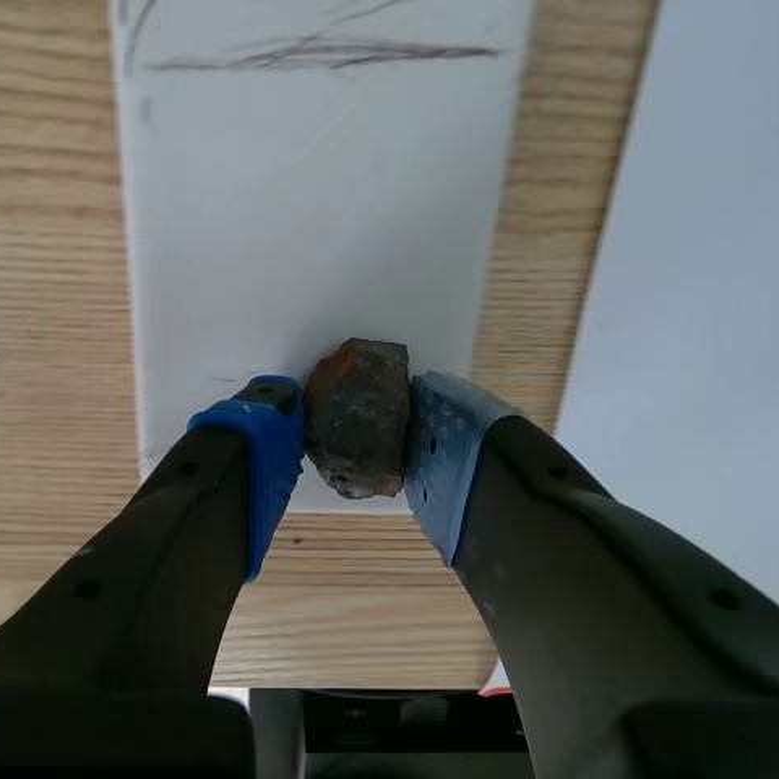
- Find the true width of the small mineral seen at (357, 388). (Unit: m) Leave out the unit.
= 0.020
